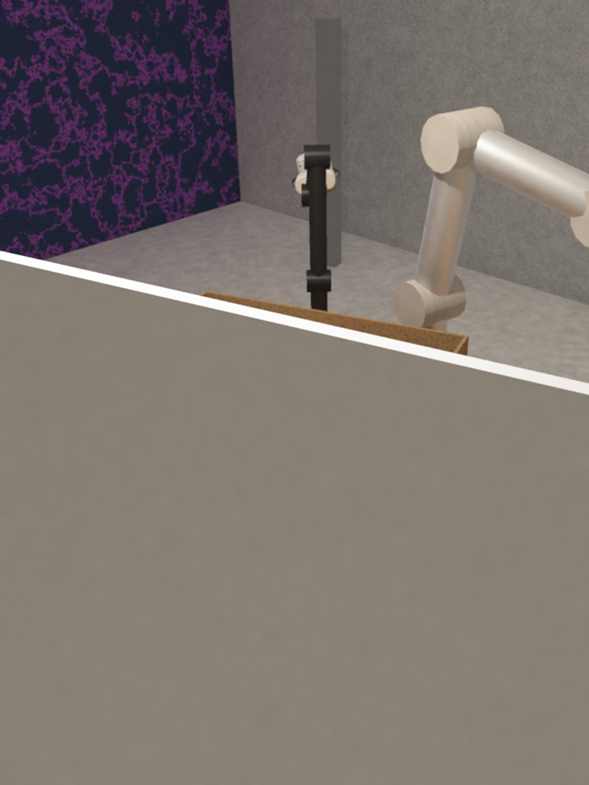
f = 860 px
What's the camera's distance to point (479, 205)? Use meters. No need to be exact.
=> Approximately 4.7 m.
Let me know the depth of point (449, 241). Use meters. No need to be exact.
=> Approximately 1.7 m.
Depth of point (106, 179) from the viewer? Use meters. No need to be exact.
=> Approximately 5.3 m.
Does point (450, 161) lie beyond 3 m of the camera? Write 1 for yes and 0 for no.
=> 0
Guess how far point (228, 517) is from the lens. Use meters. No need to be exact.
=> Approximately 1.1 m.
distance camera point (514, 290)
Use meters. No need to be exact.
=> Approximately 4.6 m.
